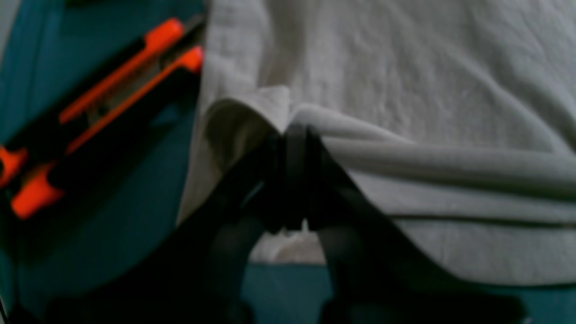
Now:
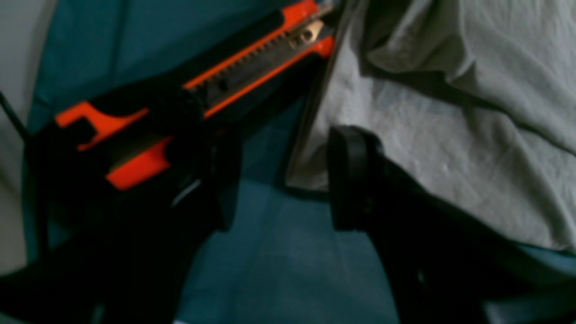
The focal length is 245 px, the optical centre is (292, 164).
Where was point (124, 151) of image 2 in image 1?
[24, 175]
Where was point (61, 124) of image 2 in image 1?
out of view
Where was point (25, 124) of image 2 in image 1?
out of view
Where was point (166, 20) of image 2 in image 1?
[73, 71]
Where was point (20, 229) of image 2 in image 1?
out of view
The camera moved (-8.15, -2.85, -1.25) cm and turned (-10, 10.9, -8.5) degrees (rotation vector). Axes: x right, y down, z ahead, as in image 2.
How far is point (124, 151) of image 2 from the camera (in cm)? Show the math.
In image 1: (24, 175)
Lens distortion: too large to triangulate
Depth by eye ~ 10.2 cm
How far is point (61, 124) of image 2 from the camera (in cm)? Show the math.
In image 1: out of view, so can't triangulate
Depth by eye ~ 9.6 cm
